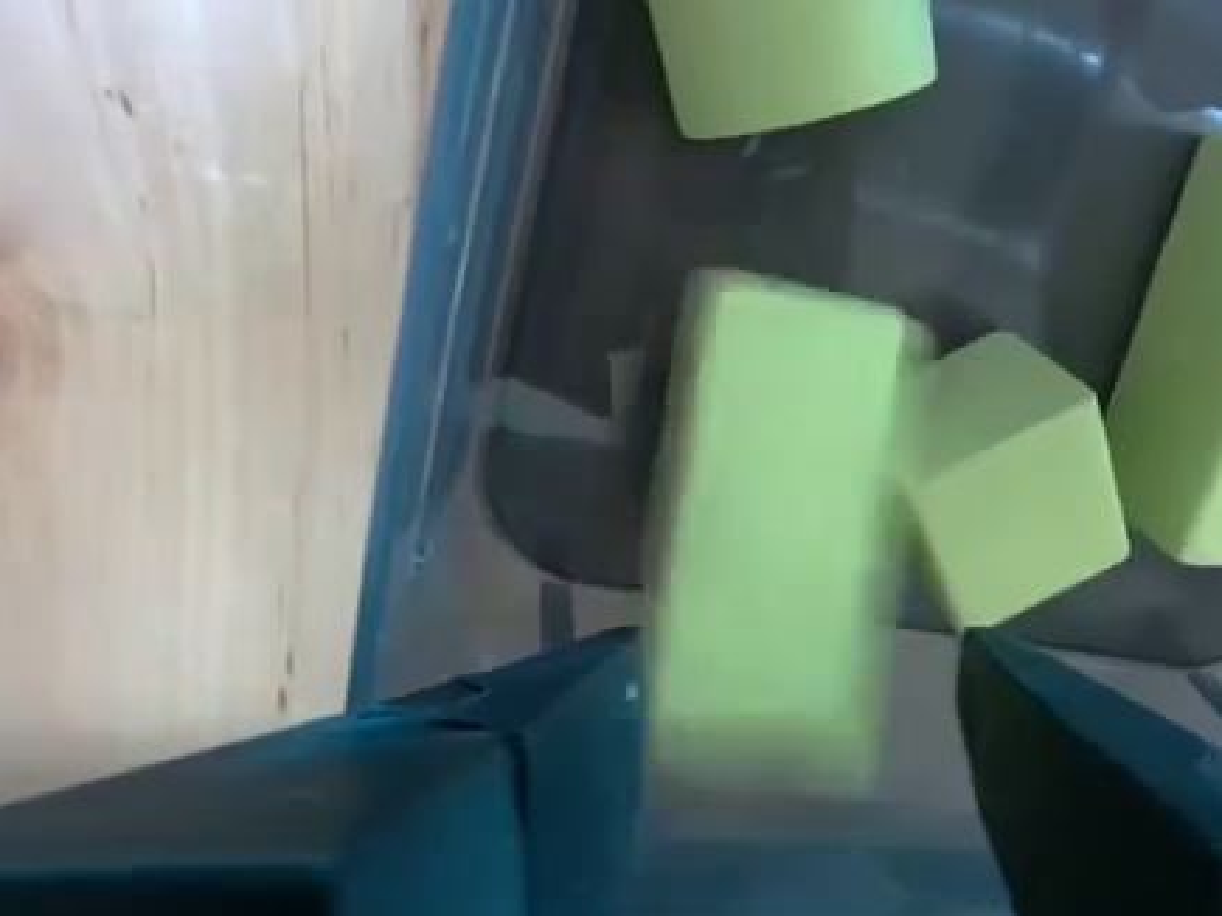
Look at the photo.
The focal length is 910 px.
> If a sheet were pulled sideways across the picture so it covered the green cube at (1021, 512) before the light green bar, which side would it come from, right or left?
Right.
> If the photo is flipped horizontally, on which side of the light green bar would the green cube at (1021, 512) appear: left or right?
Left.
